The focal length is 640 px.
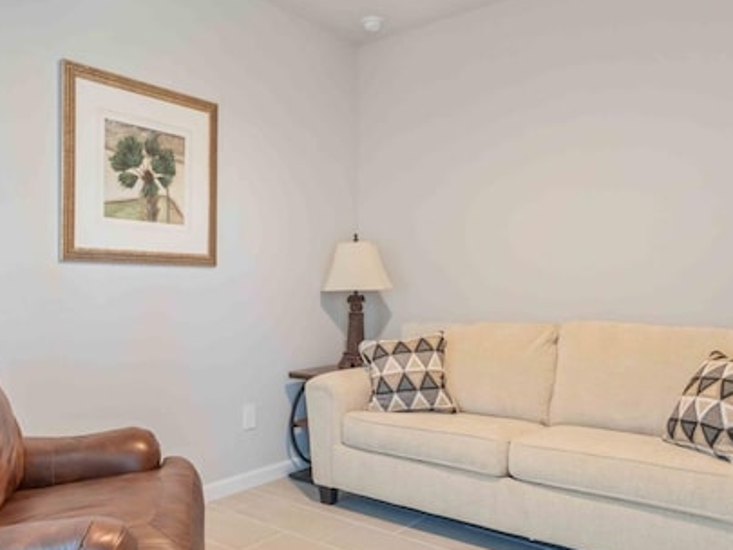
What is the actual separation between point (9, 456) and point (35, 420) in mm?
659

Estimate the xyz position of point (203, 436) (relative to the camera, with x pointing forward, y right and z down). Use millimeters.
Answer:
(3036, -788, 782)

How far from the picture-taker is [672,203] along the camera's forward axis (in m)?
3.04

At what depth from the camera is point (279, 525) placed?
2791mm

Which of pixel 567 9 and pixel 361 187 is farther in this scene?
pixel 361 187

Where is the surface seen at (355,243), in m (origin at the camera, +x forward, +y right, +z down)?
(3.63, -0.07, -0.18)

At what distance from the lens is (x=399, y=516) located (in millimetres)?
2965

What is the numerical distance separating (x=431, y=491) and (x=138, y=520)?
57.6 inches

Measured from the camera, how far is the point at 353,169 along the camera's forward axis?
4.02m

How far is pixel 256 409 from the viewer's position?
131 inches

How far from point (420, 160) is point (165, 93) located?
1552 mm

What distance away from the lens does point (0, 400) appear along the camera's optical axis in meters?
1.81

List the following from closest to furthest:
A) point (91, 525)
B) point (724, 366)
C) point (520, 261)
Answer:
1. point (91, 525)
2. point (724, 366)
3. point (520, 261)

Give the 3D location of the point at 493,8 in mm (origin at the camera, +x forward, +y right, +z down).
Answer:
(3518, 667, -1426)

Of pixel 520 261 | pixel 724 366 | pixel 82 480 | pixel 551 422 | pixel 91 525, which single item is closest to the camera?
pixel 91 525

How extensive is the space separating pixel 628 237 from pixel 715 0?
1069 mm

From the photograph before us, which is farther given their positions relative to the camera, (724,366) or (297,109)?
(297,109)

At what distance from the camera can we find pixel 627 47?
10.3 feet

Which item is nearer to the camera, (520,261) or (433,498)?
(433,498)

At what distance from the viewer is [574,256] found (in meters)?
3.28

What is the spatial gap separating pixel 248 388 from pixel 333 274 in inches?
31.0

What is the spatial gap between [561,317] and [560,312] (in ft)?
0.09

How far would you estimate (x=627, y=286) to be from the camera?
3154 millimetres
